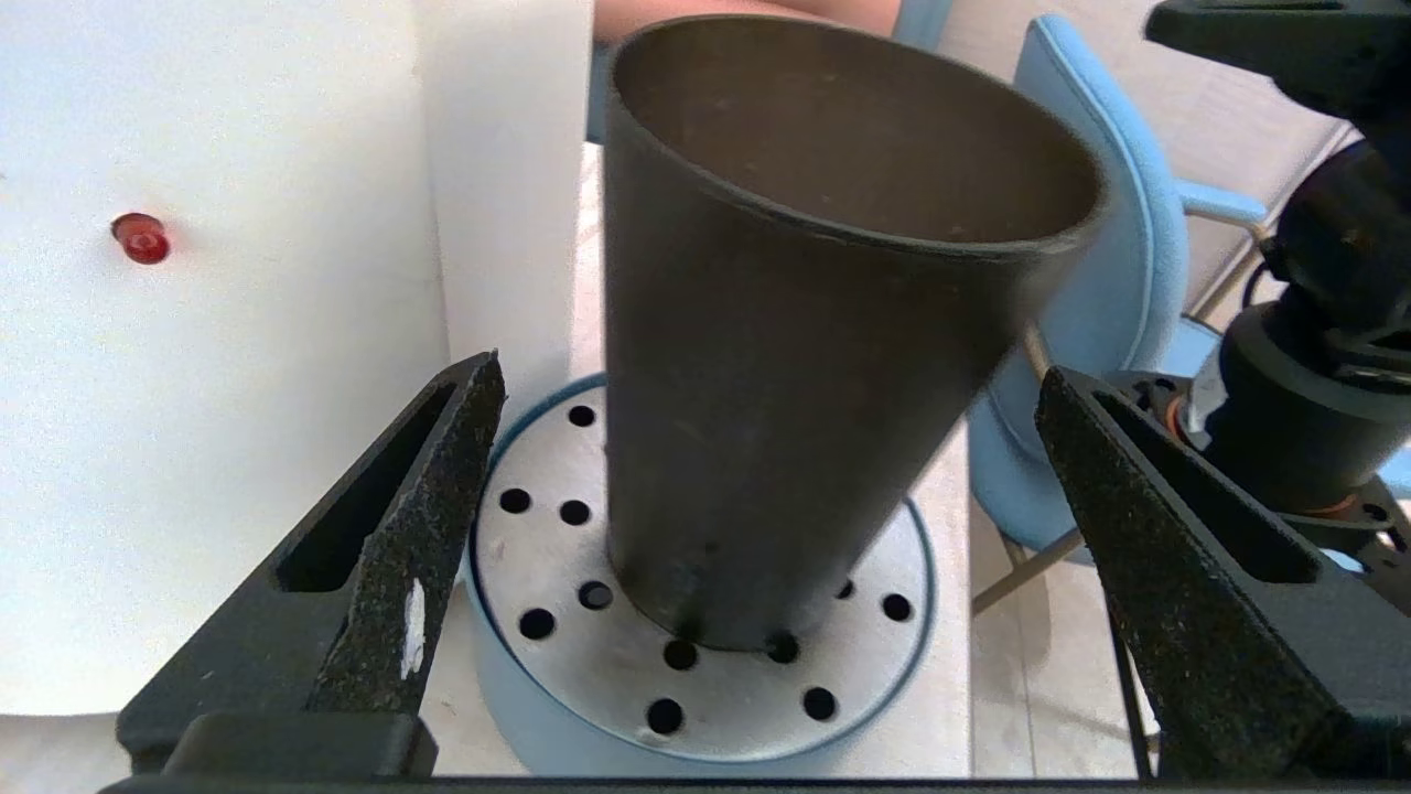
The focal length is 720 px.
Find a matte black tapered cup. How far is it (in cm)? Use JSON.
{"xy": [854, 200], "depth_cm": 14.7}
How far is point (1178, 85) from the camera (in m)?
1.08
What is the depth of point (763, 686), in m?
0.16
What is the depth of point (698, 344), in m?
0.10
